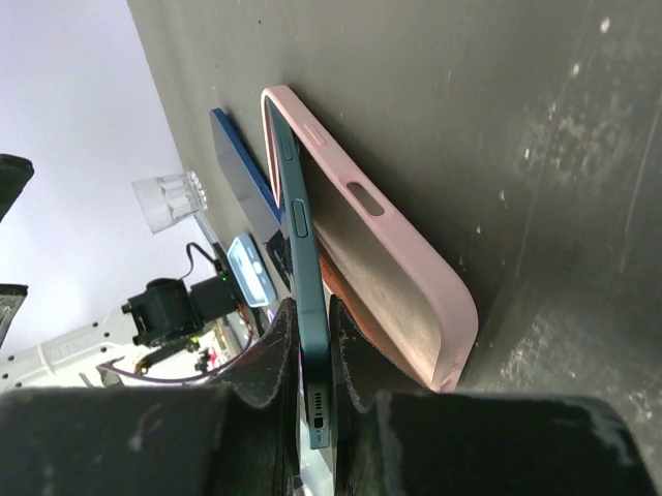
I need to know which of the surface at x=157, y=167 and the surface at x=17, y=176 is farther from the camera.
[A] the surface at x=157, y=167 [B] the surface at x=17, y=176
A

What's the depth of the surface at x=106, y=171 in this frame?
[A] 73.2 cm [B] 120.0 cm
A

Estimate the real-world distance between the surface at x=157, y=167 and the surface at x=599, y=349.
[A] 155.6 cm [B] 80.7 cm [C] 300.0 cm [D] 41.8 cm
B

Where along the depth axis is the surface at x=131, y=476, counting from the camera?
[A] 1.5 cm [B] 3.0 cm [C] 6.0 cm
B

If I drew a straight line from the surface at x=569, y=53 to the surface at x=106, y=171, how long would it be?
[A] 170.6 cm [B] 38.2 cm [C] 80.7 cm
C

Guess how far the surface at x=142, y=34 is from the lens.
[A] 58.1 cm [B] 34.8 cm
A

